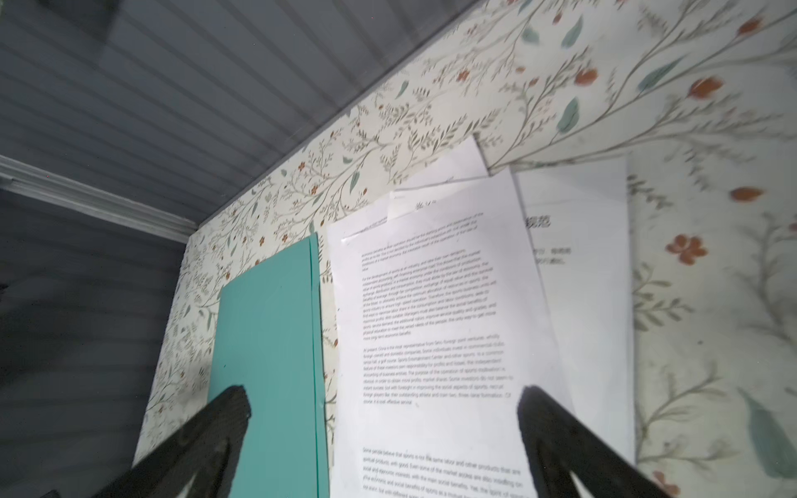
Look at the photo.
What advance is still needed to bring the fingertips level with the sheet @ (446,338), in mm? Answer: 121 mm
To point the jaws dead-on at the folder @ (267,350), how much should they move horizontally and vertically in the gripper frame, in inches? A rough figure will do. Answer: 6 in left / 9 in down
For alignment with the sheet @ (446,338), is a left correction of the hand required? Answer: no
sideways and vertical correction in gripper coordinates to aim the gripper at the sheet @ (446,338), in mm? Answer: 57 mm right / 92 mm down
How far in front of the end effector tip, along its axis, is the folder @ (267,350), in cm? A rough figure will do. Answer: 23 cm
